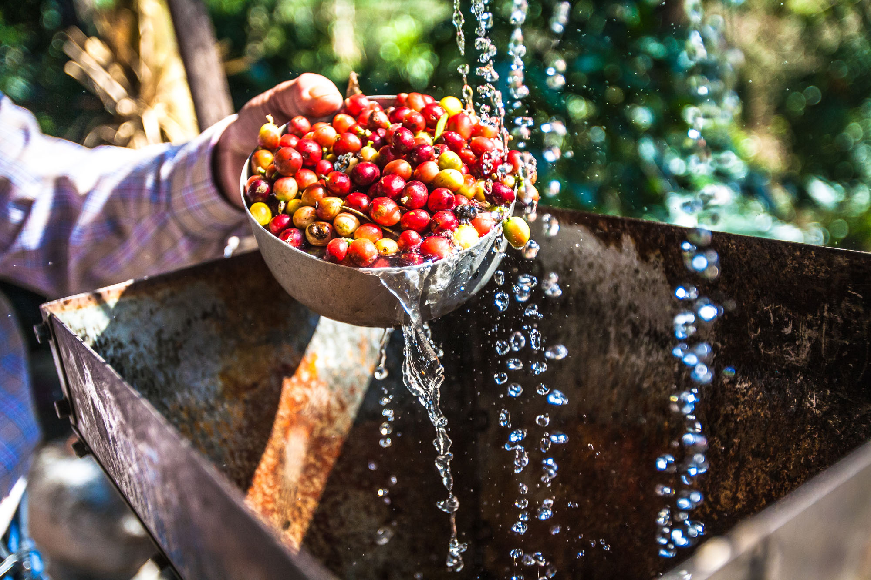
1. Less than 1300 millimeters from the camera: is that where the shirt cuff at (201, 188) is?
Yes.
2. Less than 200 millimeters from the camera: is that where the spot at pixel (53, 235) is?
No.
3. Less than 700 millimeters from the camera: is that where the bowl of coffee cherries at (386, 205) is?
Yes.
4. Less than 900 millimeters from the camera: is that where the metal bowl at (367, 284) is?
Yes.
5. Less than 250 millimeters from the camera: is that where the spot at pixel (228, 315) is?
No.
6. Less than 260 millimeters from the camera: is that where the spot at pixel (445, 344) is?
No.
